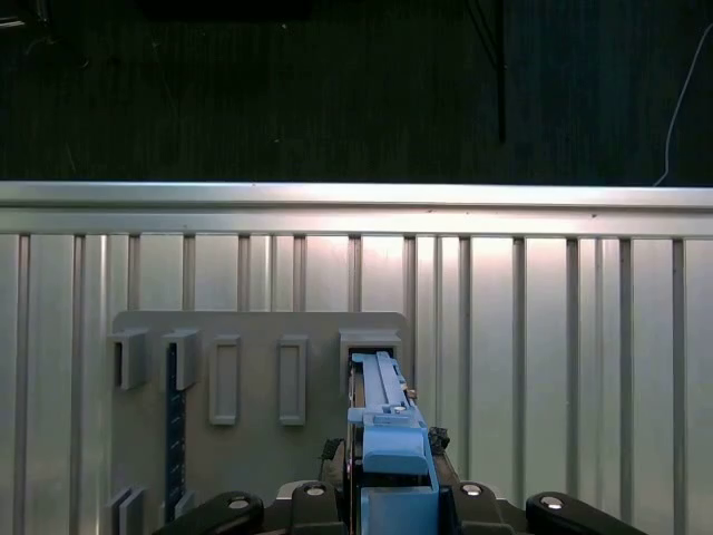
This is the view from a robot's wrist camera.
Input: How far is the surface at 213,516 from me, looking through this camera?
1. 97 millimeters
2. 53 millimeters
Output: 1
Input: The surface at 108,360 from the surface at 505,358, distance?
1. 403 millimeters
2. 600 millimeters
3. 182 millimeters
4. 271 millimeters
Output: 4
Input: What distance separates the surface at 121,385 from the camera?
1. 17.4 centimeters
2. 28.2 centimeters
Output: 2
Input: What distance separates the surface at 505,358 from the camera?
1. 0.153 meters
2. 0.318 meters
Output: 2
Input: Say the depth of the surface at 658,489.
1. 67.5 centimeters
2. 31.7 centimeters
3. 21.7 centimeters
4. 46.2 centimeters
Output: 2
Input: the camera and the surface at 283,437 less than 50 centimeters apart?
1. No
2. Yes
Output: 2
